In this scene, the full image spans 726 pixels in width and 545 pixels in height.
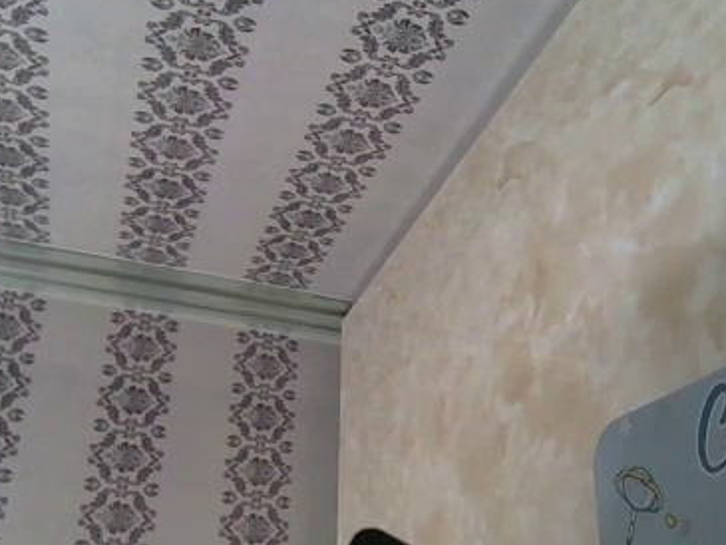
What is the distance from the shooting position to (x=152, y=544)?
73.2cm

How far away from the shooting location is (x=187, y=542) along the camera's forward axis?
743 millimetres

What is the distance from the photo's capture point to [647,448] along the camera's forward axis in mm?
222

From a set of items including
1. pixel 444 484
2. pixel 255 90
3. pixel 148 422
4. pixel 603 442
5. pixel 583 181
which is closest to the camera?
pixel 603 442

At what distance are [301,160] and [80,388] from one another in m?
0.328

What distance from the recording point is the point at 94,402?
0.781 meters

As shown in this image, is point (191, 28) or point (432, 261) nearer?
point (191, 28)

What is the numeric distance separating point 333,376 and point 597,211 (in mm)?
511

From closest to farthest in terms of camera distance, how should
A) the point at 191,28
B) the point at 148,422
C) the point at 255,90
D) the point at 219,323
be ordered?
the point at 191,28 → the point at 255,90 → the point at 148,422 → the point at 219,323

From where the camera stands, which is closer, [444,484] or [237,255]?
[444,484]

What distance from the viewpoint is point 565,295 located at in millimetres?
427

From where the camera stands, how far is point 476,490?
0.478 metres

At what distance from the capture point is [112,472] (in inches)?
29.67

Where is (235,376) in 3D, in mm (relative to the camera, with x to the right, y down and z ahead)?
(-137, 114, 842)

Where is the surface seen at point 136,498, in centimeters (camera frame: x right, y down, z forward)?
(-22.1, 22.0, 74.8)

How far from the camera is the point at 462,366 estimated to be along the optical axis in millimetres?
536

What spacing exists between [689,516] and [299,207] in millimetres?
578

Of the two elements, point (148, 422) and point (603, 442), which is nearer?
point (603, 442)

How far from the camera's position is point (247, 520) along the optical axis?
772 millimetres

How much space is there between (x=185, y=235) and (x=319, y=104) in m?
0.235

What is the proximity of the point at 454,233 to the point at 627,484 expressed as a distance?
378mm

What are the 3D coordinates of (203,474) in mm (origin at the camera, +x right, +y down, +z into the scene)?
(-162, 205, 781)

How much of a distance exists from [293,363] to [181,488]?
0.186 meters
